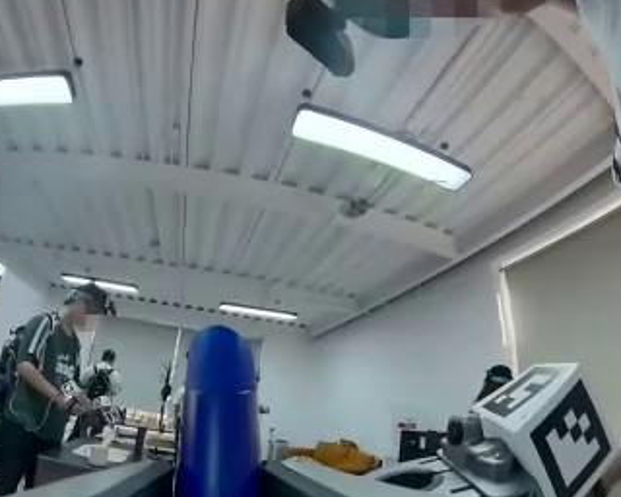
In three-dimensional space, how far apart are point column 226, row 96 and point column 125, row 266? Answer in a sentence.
Measured in 3D, the distance from point column 226, row 96 to point column 125, row 266 is 296 cm.
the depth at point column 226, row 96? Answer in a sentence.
The photo places point column 226, row 96 at a depth of 181 cm.
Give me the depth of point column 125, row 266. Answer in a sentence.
The camera is separated from point column 125, row 266 by 357 cm.
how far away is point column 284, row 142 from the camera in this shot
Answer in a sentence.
Relative to the camera, point column 284, row 142 sits at a depth of 217 cm.
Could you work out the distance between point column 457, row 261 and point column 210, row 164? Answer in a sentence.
The direct distance between point column 457, row 261 and point column 210, row 164 works out to 259 cm.
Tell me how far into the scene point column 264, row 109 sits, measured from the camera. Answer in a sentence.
The photo places point column 264, row 109 at a depth of 192 cm.
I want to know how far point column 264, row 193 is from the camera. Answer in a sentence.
The camera is separated from point column 264, row 193 by 245 cm.
